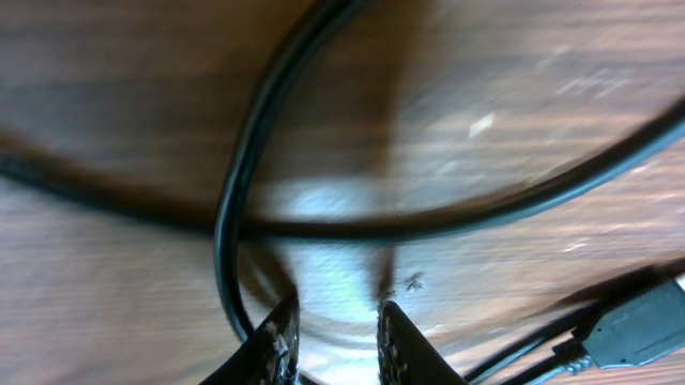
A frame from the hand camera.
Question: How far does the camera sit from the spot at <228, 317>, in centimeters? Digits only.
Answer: 9.4

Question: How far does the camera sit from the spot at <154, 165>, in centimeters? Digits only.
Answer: 6.4

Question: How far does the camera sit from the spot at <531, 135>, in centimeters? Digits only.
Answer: 6.4

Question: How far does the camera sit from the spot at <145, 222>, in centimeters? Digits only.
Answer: 7.3

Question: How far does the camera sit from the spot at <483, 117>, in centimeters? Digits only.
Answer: 6.1

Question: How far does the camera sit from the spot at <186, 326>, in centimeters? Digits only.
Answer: 10.1

